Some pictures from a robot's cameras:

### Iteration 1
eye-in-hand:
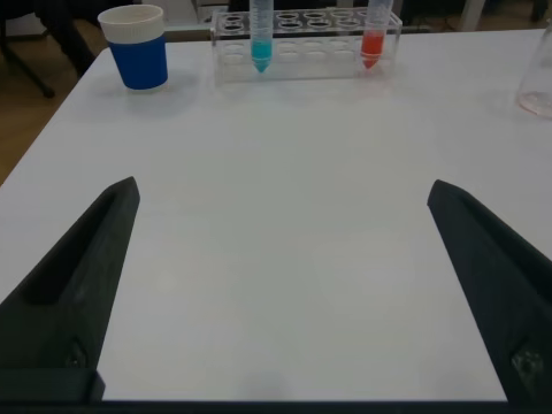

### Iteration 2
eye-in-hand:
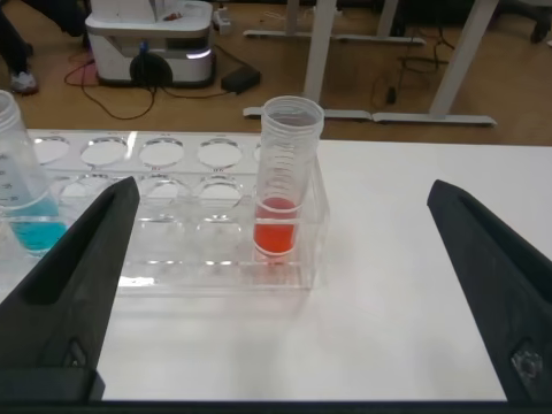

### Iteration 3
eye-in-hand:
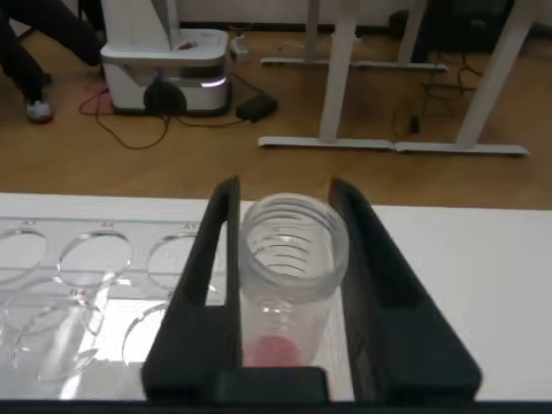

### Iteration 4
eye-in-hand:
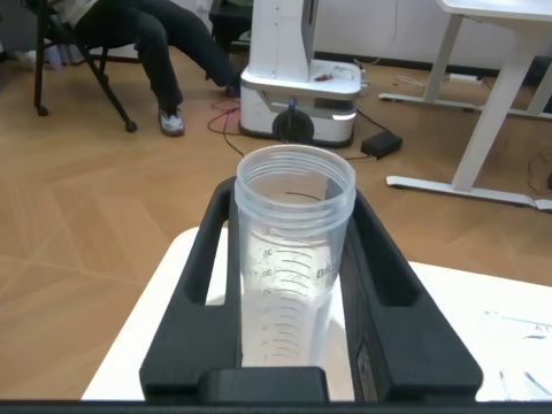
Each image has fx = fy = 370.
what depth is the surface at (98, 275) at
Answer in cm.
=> 115.0 centimeters
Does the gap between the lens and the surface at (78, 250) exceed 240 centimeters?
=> no
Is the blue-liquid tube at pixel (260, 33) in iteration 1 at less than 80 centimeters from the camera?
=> yes
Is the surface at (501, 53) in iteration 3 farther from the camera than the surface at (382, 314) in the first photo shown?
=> yes
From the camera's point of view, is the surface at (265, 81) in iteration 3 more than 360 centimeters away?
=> no
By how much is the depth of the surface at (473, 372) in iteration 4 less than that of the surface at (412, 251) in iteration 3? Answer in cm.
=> 17.9 centimeters
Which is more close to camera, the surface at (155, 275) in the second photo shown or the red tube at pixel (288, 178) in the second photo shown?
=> the red tube at pixel (288, 178) in the second photo shown
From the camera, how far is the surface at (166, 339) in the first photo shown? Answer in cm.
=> 24.1 centimeters
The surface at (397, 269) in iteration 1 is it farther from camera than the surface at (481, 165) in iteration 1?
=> no
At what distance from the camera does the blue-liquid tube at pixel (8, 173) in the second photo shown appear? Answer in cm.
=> 18.1 centimeters
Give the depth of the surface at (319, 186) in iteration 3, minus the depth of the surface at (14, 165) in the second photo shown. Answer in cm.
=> 126.1 centimeters
